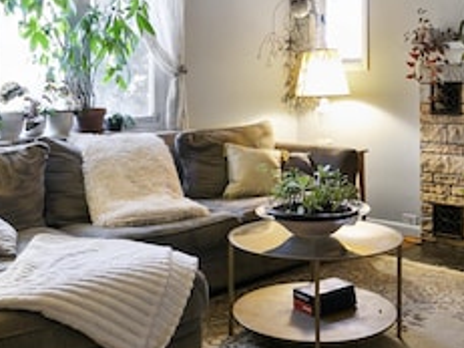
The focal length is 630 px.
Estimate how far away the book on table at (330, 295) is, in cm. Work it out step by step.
Edge pixels: (292, 305), (355, 292)
Real size ≈ 29.5 cm
Size in the image = √((355 − 292)² + (305 − 292)²) = 64 px
Distance from the camera = focal length × real size / size in the image = 630 × 29.5 / 64 = 290.4 cm
